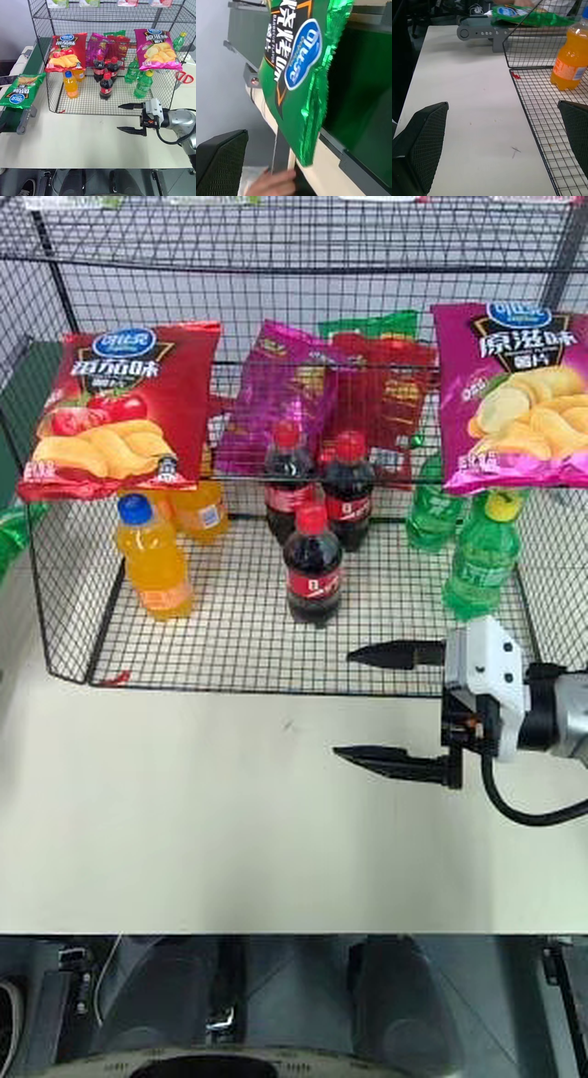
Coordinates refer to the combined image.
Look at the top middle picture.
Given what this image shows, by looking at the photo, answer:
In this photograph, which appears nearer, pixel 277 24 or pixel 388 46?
pixel 388 46

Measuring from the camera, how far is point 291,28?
164 millimetres

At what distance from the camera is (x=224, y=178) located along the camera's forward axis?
7.6 centimetres

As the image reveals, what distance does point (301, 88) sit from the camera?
13.5 centimetres

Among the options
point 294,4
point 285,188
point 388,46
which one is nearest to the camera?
point 388,46

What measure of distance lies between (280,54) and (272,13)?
39 millimetres

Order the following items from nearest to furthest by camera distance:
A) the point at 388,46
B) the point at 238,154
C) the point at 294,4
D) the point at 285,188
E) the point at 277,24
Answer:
the point at 238,154 → the point at 388,46 → the point at 294,4 → the point at 277,24 → the point at 285,188

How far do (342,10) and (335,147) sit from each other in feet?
0.313

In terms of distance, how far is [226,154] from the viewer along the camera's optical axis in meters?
0.080

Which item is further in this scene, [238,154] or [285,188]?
[285,188]

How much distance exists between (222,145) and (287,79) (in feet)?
0.285

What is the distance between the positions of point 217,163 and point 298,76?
0.268ft

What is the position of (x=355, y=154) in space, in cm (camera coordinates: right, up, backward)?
(3.6, -3.4, -14.2)

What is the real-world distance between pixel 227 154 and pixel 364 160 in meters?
0.083

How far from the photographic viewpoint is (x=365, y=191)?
0.130 m

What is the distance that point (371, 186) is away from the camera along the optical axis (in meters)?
0.125

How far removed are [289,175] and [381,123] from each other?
0.291m

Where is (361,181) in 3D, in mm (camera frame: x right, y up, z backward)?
(38, -47, -133)

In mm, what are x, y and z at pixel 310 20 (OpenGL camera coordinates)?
(9, 42, -135)

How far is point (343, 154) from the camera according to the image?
14.9cm

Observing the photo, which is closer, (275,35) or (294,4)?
(294,4)

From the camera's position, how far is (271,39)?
0.204m

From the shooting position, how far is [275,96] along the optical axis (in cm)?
18.4
